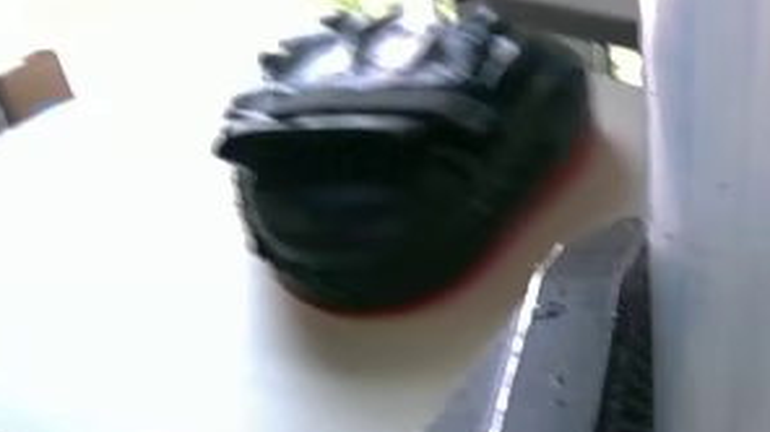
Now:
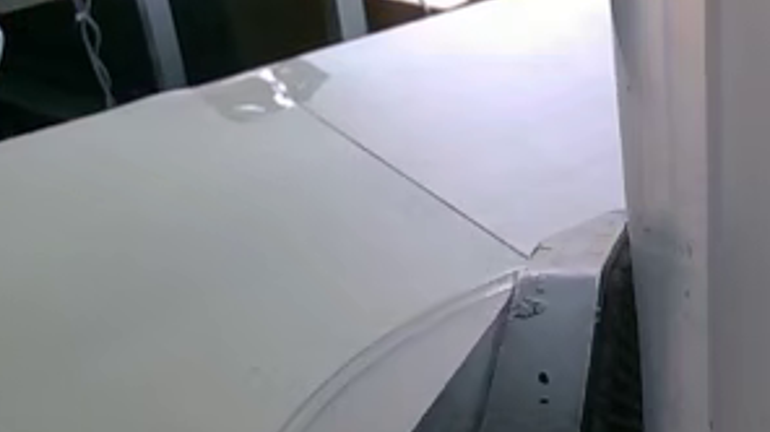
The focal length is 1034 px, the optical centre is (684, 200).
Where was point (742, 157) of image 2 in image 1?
moved
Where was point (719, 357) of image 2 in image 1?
moved
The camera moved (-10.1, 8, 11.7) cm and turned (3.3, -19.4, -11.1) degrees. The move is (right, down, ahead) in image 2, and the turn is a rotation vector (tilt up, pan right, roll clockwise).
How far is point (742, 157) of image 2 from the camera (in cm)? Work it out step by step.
In image 1: it moved, so can't triangulate
Depth by eye ~ 6.9 cm
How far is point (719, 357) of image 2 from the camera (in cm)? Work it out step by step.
In image 1: it moved, so can't triangulate
Depth by eye ~ 7.4 cm
